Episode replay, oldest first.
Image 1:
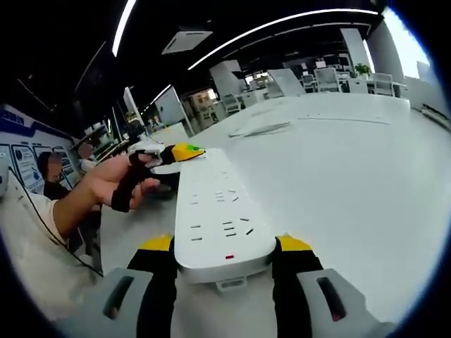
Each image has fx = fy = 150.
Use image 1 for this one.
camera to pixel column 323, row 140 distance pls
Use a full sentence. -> From the lens, pixel column 323, row 140 is about 23.8 centimetres away.
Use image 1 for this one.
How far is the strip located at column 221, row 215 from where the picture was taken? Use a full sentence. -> From where the picture was taken, the strip located at column 221, row 215 is about 11.8 centimetres away.
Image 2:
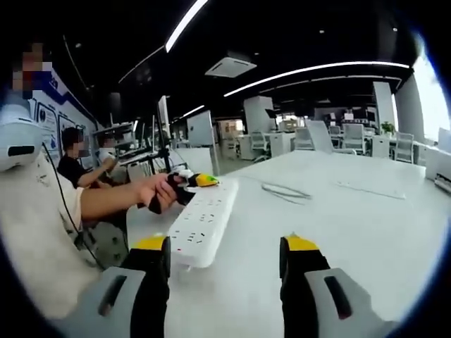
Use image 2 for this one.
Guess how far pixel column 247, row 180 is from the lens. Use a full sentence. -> Pixel column 247, row 180 has a depth from the camera of 58.2 centimetres.
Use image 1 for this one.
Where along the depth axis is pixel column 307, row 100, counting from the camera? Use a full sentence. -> Pixel column 307, row 100 has a depth from the camera of 61.4 centimetres.
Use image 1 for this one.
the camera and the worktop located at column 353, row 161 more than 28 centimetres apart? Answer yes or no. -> no
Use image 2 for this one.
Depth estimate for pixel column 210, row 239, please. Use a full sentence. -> Pixel column 210, row 239 has a depth from the camera of 17.7 centimetres.
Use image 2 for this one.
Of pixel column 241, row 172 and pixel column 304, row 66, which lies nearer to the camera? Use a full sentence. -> Checking pixel column 241, row 172 against pixel column 304, row 66, the one with less depth is pixel column 241, row 172.
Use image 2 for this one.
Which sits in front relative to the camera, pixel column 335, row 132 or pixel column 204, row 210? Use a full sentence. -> For pixel column 335, row 132 versus pixel column 204, row 210, closer to the camera is pixel column 204, row 210.
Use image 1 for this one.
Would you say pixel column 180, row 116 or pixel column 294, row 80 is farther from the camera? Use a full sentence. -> Checking pixel column 180, row 116 against pixel column 294, row 80, the farther from the camera turns out to be pixel column 180, row 116.
